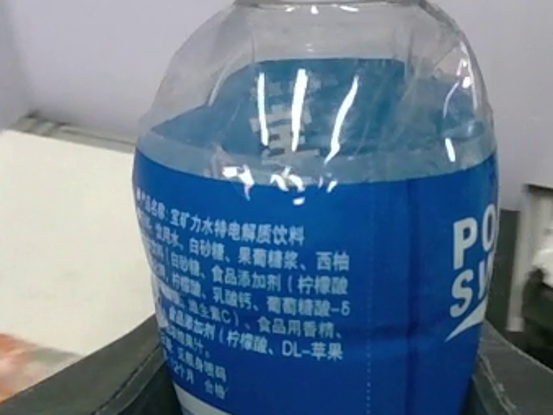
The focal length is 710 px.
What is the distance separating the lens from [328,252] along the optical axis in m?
0.079

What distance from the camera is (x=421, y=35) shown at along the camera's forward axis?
88 millimetres

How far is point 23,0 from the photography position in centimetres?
101.7

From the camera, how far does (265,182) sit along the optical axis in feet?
0.257

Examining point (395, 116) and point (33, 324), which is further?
point (33, 324)

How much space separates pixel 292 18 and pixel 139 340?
54 mm

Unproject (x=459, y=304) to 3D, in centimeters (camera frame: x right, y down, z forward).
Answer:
(2.3, 1.2, 8.7)

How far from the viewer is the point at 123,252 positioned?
2.779 feet

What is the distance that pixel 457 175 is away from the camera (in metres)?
0.082

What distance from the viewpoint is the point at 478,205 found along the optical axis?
0.280ft

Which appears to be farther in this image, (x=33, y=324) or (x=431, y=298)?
(x=33, y=324)

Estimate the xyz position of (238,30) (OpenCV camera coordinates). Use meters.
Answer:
(-0.004, -0.022, 0.089)

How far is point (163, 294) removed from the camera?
3.69 inches

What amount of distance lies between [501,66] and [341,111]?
0.806 metres

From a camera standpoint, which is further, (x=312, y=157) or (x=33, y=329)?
(x=33, y=329)

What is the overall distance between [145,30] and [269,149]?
94.0 cm

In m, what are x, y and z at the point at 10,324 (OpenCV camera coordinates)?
(-0.273, 0.121, 0.763)

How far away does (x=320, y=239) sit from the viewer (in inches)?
3.08

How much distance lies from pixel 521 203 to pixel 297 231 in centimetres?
90.3

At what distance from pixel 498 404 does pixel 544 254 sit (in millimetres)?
531

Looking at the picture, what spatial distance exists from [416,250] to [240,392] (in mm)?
29
